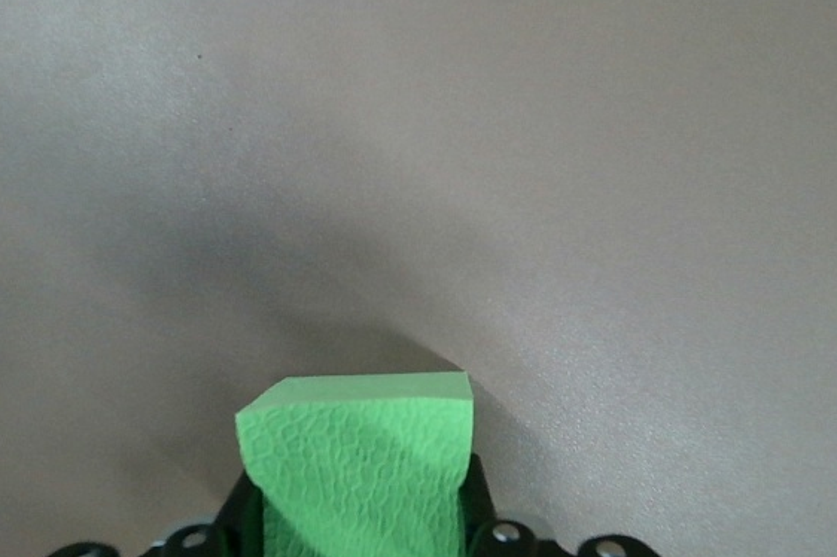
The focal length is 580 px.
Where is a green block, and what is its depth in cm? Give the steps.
Pixel: (359, 460)
Opposite edges: (265, 498), (457, 498)
Size in pixels = 457 - 265 = 192 px
Physical size ≈ 4.6 cm
Distance = focal length * physical size / size in pixels = 580 * 4.6 / 192 = 13.9 cm
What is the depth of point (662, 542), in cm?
18.5
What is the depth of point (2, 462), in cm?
19.8
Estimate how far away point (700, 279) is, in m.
0.190
